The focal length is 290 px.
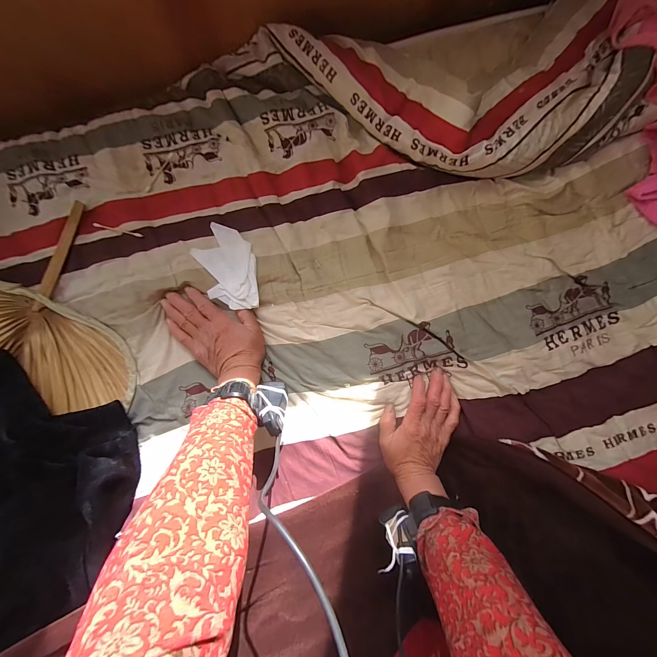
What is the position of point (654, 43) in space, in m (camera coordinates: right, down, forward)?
(0.481, -0.421, 0.426)

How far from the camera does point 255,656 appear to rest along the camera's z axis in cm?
41.4

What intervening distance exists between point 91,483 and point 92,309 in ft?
0.809

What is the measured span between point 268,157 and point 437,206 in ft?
0.918

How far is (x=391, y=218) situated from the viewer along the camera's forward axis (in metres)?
0.450

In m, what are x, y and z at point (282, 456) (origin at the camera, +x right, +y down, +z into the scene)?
(-0.072, 0.200, 0.451)

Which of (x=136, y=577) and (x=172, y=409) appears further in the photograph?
(x=172, y=409)

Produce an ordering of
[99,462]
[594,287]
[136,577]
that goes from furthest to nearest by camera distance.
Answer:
[594,287]
[99,462]
[136,577]

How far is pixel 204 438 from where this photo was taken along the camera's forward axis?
30.3 cm

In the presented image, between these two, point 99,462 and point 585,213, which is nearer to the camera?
point 99,462

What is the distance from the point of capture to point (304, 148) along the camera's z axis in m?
0.439

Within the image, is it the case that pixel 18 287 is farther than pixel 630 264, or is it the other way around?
pixel 630 264

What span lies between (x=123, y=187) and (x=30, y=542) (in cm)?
51.3

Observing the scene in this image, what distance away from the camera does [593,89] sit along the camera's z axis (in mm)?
424

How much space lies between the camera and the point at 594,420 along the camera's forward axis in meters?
0.465

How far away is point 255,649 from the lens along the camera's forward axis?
1.362 feet

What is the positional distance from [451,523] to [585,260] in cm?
46.0

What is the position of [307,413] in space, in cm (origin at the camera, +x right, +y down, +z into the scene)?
(-3.3, 13.5, 45.4)

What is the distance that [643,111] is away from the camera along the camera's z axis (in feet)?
1.500

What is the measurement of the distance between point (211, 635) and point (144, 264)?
1.447 ft

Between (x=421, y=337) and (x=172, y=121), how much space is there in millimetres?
502

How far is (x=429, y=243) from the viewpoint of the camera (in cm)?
46.1

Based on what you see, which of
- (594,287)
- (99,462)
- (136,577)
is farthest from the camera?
(594,287)
